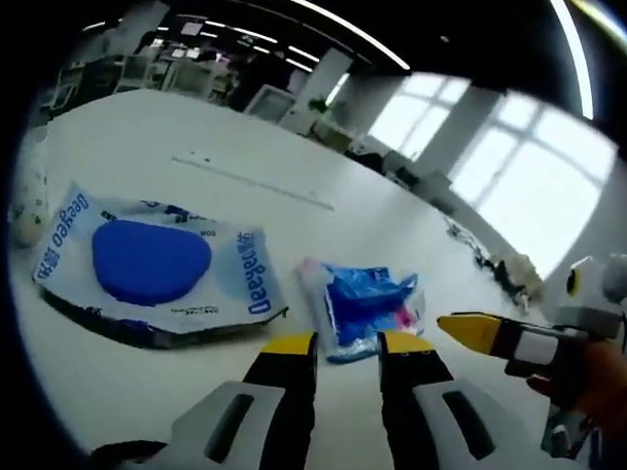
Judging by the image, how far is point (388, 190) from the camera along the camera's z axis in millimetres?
798

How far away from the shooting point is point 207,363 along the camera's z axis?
0.353ft

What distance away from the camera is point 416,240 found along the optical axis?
49.2 cm

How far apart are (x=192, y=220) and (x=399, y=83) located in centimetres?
493.1

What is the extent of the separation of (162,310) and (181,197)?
0.149 metres

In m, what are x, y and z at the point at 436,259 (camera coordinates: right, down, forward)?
(0.284, 0.057, 0.452)

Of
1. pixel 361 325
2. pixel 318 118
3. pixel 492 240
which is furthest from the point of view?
pixel 318 118

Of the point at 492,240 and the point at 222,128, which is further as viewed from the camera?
the point at 492,240

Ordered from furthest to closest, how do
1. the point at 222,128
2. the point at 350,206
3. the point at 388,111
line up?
1. the point at 388,111
2. the point at 222,128
3. the point at 350,206

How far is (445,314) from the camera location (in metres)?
0.277

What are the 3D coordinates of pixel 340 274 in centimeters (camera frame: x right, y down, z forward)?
(2.9, 4.3, 23.7)

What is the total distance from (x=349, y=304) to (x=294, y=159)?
1.423 ft

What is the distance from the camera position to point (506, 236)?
154.5 cm

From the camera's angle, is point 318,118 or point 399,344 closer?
point 399,344

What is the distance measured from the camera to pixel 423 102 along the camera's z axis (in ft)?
9.451

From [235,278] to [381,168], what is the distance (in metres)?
2.586

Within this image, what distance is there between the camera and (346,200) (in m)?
0.461

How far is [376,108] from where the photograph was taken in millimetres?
4013

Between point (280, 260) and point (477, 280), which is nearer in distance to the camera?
point (280, 260)

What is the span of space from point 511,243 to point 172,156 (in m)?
2.451

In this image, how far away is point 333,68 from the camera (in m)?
4.300

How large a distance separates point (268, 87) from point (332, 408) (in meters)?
1.941

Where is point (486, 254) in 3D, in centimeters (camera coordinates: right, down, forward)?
(104.6, 11.5, 102.6)
